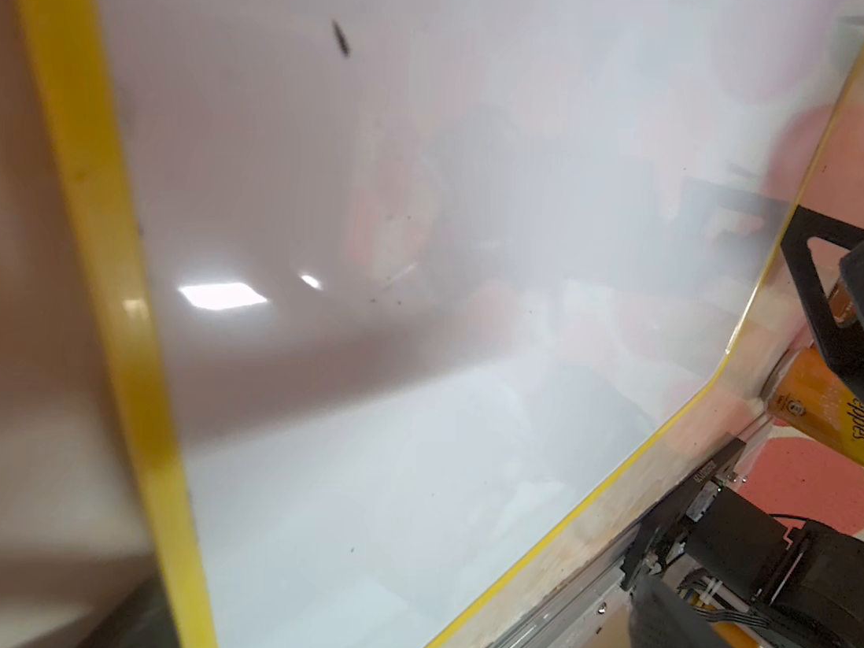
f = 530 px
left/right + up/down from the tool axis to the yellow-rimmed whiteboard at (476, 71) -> Approximately 1cm to the right and 8cm up.
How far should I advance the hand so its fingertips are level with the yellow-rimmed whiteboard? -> Still 3cm.
